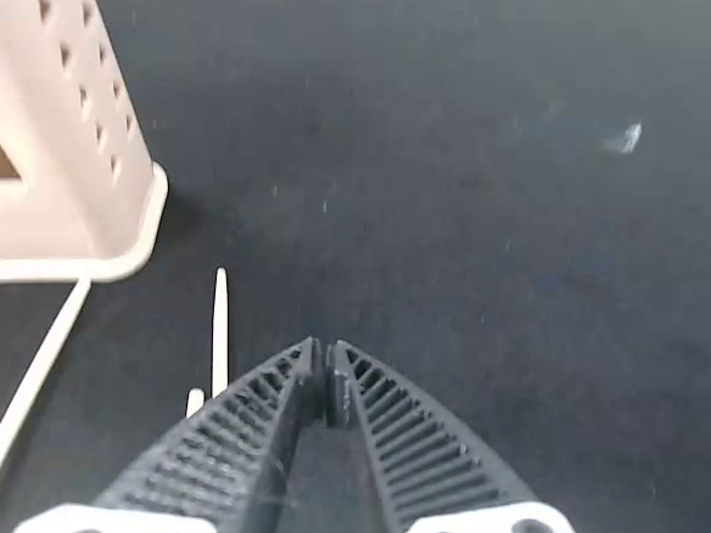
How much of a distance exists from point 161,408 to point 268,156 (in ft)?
0.449

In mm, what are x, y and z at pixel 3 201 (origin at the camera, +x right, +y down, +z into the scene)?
(-128, -24, 201)

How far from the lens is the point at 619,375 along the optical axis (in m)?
0.211

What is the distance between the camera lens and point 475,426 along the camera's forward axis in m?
0.202

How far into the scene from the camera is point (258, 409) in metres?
0.106

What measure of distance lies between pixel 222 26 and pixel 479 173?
0.665 feet

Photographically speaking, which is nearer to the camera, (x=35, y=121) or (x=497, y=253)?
(x=35, y=121)

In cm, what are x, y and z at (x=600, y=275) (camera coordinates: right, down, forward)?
(10.5, 0.4, 23.7)

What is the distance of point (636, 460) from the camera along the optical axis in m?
0.193

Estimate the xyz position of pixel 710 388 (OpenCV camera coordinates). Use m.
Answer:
(0.132, 0.045, 0.206)

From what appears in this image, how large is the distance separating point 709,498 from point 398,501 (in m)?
0.155

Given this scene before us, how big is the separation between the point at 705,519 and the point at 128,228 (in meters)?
0.240

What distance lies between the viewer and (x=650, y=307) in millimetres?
227

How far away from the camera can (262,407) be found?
0.106 metres

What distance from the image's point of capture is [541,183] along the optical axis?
0.269 metres

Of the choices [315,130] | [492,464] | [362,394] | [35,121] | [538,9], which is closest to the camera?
[492,464]

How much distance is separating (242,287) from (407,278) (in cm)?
7.1

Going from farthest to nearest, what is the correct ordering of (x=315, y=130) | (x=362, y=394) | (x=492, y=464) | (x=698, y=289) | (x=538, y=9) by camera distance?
(x=538, y=9), (x=315, y=130), (x=698, y=289), (x=362, y=394), (x=492, y=464)

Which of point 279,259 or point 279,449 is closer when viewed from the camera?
point 279,449

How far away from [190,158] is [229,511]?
0.233 m

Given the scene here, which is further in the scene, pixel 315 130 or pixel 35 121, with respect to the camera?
pixel 315 130

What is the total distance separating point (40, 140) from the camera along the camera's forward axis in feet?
0.588

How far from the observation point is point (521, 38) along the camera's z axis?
35.0 centimetres
